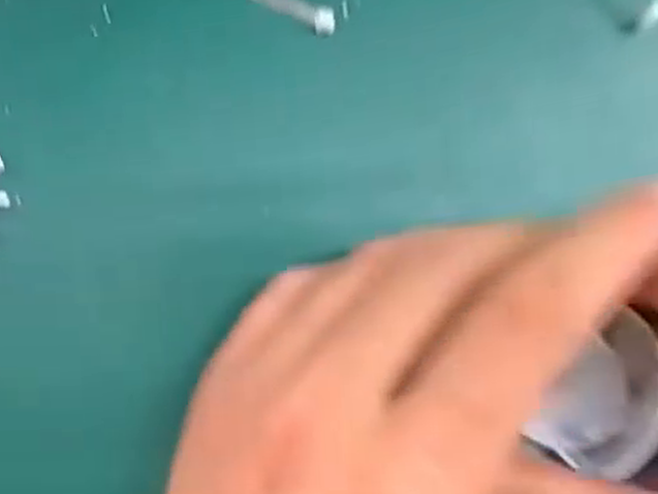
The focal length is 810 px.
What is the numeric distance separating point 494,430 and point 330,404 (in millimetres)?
33

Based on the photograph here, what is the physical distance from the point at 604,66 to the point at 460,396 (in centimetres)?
18.9

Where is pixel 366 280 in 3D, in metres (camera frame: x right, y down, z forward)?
(0.008, 0.009, 0.207)

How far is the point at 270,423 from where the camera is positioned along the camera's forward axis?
0.615ft

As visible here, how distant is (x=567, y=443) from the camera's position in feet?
0.736

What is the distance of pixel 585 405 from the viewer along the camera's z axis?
0.228 metres

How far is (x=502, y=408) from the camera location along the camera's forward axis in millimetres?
175

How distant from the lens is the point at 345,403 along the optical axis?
0.601 feet

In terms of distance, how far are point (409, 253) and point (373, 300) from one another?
0.047 ft

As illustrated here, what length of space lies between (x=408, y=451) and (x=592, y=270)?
5.1 centimetres

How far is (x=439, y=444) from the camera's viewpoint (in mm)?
171

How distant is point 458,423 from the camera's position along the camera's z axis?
0.172m

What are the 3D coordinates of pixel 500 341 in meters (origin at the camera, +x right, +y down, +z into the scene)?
(0.032, 0.020, 0.176)

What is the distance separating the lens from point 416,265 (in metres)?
0.200

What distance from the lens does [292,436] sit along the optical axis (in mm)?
184

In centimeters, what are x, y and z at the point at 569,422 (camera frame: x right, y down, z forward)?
(5.8, 4.6, 22.7)
